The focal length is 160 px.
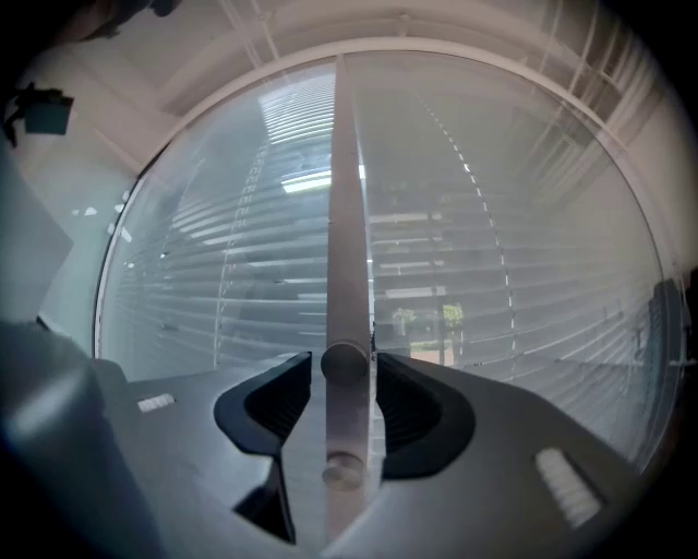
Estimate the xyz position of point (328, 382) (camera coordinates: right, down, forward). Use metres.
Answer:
(-0.012, 0.072, 0.097)

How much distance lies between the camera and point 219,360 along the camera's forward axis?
0.169 m

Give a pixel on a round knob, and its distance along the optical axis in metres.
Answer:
(344, 361), 0.099 metres

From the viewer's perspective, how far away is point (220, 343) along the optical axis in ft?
0.570

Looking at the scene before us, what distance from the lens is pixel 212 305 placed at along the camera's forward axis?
7.27 inches

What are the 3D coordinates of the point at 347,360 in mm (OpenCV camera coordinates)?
(0, 56, 99)

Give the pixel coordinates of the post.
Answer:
(346,198)

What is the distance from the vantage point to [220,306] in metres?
0.184

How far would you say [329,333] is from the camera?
0.341ft

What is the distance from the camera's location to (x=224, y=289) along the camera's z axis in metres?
0.190

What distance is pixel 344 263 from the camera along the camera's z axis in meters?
0.113

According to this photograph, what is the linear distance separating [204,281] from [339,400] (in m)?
0.238

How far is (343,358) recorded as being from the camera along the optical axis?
100 millimetres
